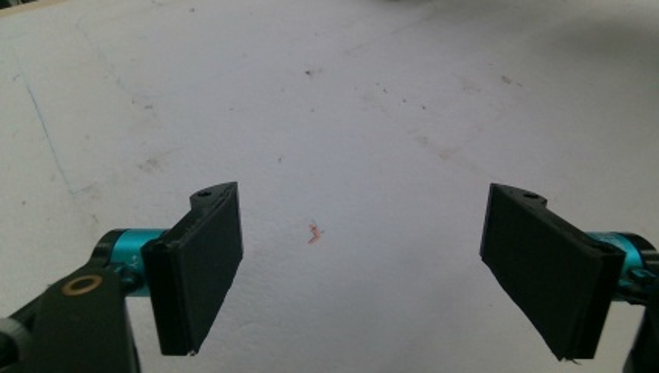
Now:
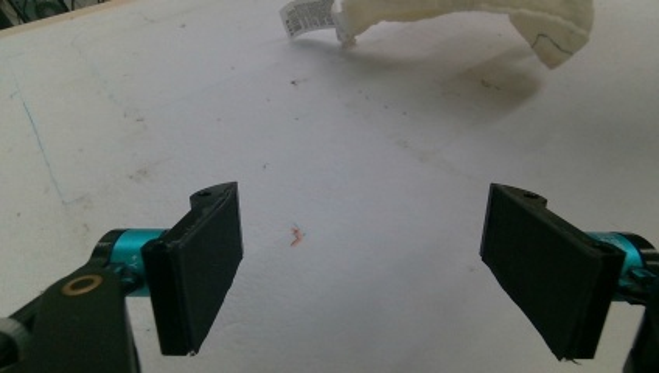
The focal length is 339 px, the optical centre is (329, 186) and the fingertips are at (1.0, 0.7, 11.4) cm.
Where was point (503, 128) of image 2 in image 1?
[525, 126]
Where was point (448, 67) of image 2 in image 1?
[468, 61]
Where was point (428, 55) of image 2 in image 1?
[447, 47]
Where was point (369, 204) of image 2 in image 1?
[389, 201]
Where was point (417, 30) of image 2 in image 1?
[438, 18]
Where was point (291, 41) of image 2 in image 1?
[304, 30]
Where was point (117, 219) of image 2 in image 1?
[127, 211]
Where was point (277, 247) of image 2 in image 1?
[294, 245]
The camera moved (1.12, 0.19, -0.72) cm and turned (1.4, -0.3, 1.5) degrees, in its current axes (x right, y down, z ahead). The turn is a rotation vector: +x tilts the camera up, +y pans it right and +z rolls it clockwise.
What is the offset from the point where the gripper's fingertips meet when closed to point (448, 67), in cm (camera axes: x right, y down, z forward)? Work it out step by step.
Same point in image 1: (468, 61)
Lens distortion: small
Without the rotation = (468, 61) rotated by (-1.4, 0.3, -1.5) degrees = (466, 66)
Shift in x = 466 - 448 = 18 px
Pixels from centre = 466 - 329 = 137 px
Depth = (focal length * move right - pixels from centre * move ahead) / shift = (339 * 1.12 - 137 * (-0.72)) / 18 = (379.68 - (-98.64)) / 18 = 478.32 / 18 = 26.6 cm
Right of the camera = (x - centre x) * depth / focal length = (448 - 329) * 26.6 / 339 = 9.3 cm
Down from the camera = (y - centre y) * depth / focal length = (67 - 186) * 26.6 / 339 = -9.3 cm
Offset = (right, down, depth) - fingertips = (9.3, -9.3, 26.6) - (1.0, 0.7, 11.4) = (8.3, -10.0, 15.2) cm
Would closing now pinch that exact spot? no
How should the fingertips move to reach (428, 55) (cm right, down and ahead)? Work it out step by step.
Same point in image 1: (447, 47)
Lens distortion: small
Without the rotation = (447, 47) rotated by (-1.4, 0.3, -1.5) degrees = (444, 53)
Shift in x = 444 - 428 = 16 px
Pixels from centre = 444 - 329 = 115 px
Depth = (focal length * move right - pixels from centre * move ahead) / shift = (339 * 1.12 - 115 * (-0.72)) / 16 = (379.68 - (-82.8)) / 16 = 462.48 / 16 = 28.9 cm
Right of the camera = (x - centre x) * depth / focal length = (428 - 329) * 28.9 / 339 = 8.4 cm
Down from the camera = (y - centre y) * depth / focal length = (55 - 186) * 28.9 / 339 = -11.2 cm
Offset = (right, down, depth) - fingertips = (8.4, -11.2, 28.9) - (1.0, 0.7, 11.4) = (7.4, -11.9, 17.5) cm
Would closing now pinch that exact spot? no
